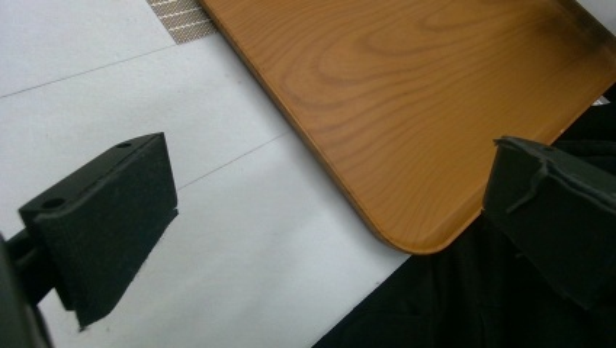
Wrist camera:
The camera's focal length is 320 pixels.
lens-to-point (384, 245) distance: 19.0 cm
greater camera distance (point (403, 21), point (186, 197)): point (403, 21)
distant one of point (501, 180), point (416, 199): point (416, 199)
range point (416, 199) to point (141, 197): 17.1 cm
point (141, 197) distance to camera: 7.5 cm
